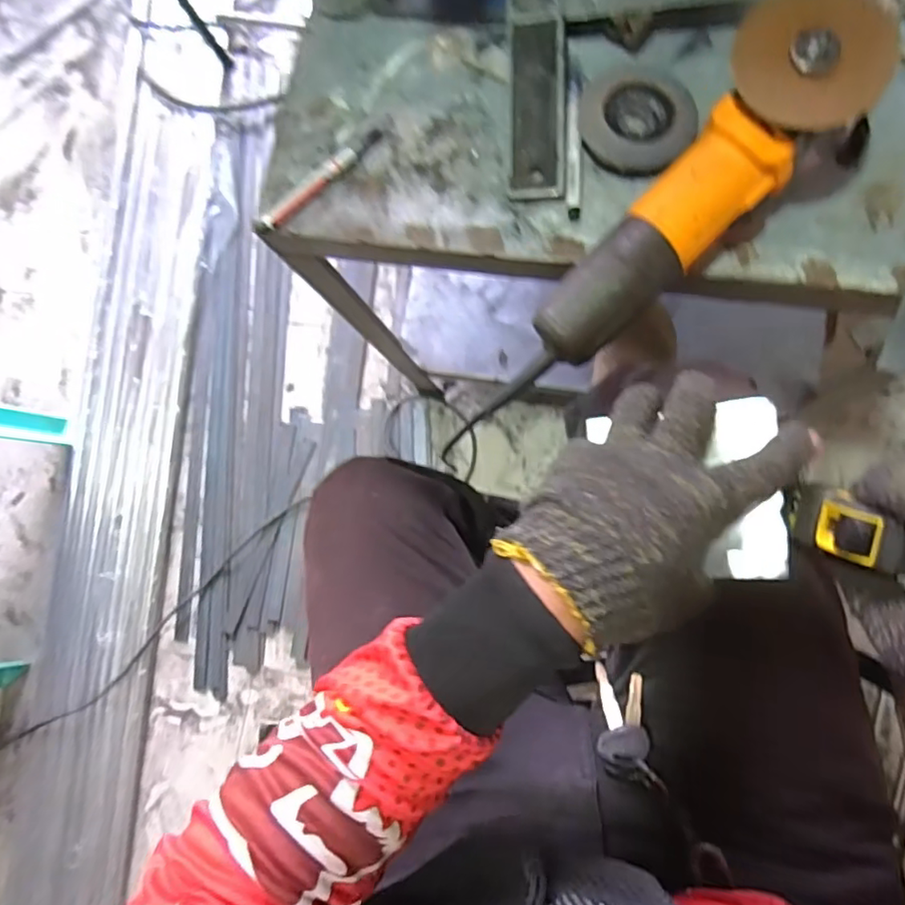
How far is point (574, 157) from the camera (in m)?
0.476
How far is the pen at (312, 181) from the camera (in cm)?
50.2
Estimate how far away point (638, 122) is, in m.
0.467
